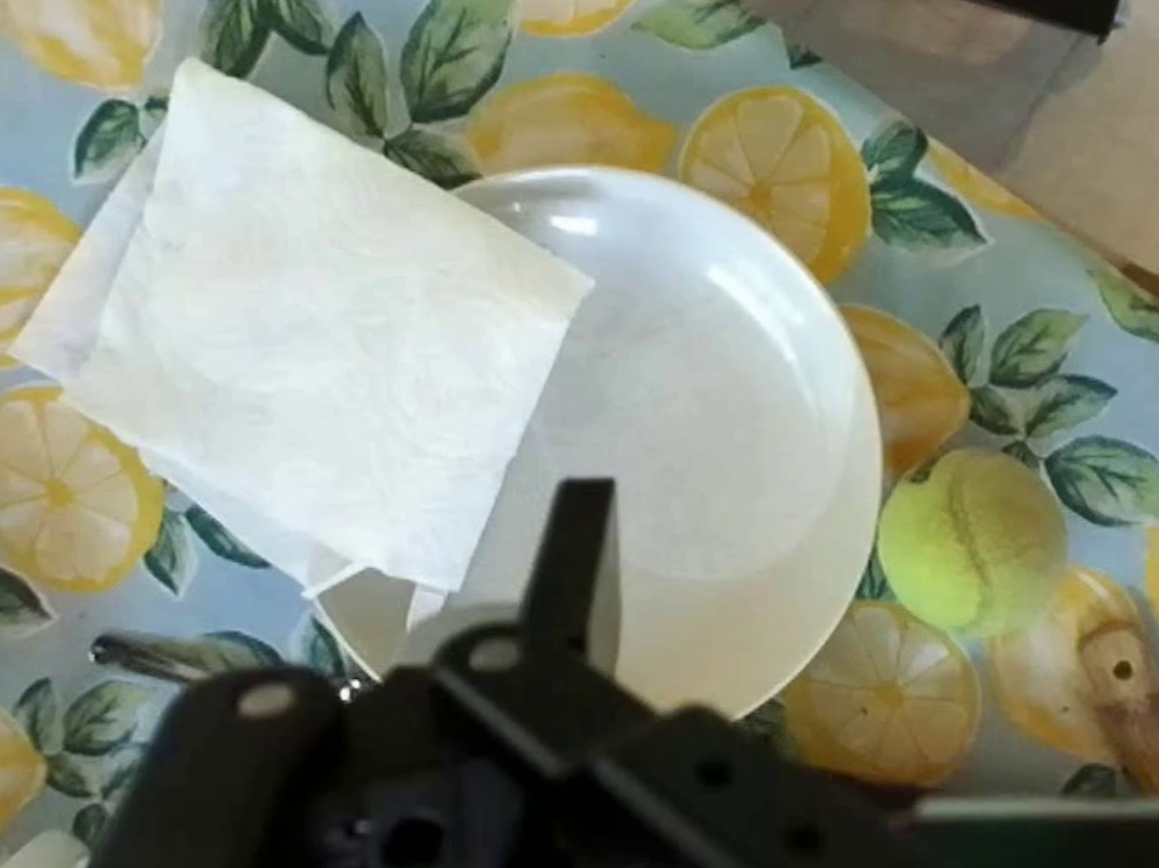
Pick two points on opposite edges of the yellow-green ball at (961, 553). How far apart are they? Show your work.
Actual size ≈ 7.2 cm
Endpoints: (925, 620), (1015, 458)
Size in pixels = √((1015 − 925)² + (620 − 458)²) = 185 px
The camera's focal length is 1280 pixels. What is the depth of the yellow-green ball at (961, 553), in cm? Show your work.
Depth = focal length × actual size / size in pixels = 1280 × 7.2 / 185 = 49.8 cm
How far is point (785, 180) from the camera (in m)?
0.493
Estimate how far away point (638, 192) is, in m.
0.465
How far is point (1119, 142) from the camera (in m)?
1.242
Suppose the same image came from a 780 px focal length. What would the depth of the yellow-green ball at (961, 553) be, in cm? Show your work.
Depth = focal length × actual size / size in pixels = 780 × 7.2 / 185 = 30.4 cm
